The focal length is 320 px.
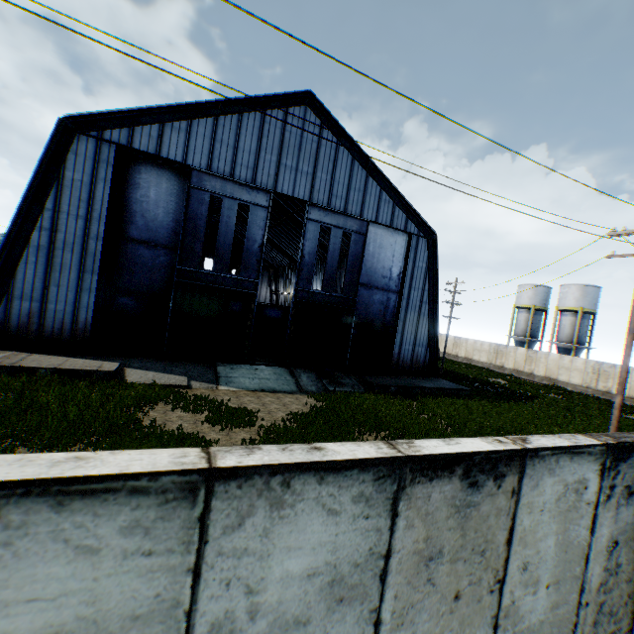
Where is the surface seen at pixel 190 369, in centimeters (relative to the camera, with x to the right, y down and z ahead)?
(-661, 272, 1658)

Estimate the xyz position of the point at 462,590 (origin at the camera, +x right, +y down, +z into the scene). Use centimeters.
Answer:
(108, 204, 236)

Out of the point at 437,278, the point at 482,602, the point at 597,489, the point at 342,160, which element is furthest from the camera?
the point at 437,278

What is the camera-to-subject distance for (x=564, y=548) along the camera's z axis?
2877 mm

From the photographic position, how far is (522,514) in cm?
258

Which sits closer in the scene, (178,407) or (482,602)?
(482,602)

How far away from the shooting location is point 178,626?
1543 millimetres

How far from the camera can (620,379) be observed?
1173 cm

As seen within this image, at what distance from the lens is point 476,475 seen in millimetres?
2318

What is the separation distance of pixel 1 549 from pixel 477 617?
10.2ft

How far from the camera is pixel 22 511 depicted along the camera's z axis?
1258 mm

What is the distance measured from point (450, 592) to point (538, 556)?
102 centimetres

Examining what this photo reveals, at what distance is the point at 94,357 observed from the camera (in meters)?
15.4

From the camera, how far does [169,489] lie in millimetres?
1474

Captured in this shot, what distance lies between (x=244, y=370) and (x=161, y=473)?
665 inches

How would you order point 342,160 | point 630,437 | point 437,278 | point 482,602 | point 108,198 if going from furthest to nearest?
point 437,278 > point 342,160 > point 108,198 > point 630,437 > point 482,602

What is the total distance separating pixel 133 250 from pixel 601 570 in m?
19.7

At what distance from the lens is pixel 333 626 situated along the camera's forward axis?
192 centimetres

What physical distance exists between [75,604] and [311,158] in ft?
71.4

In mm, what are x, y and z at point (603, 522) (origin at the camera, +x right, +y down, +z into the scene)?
(2831, 2029, 3129)

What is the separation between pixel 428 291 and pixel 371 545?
24.3 metres

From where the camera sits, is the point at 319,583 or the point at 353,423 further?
the point at 353,423

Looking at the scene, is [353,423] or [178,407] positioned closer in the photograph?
[178,407]
